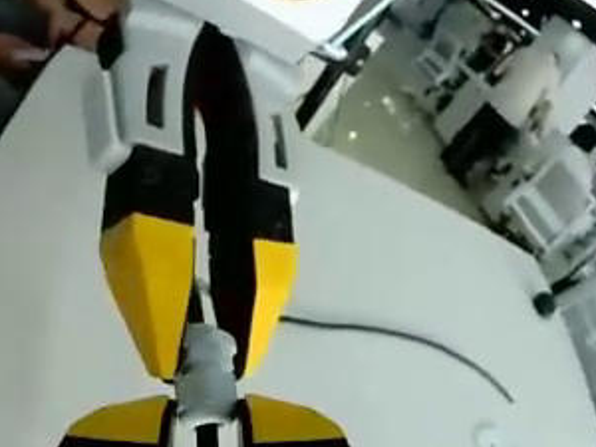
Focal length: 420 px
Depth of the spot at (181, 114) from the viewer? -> 12.9 cm.
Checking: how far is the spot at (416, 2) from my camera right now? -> 484.2 cm.
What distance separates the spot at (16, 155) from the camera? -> 31.2 cm.
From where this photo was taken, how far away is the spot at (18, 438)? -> 18.9 cm.
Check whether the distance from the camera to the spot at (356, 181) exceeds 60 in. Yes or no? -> No.
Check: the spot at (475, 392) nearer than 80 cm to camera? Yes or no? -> Yes.
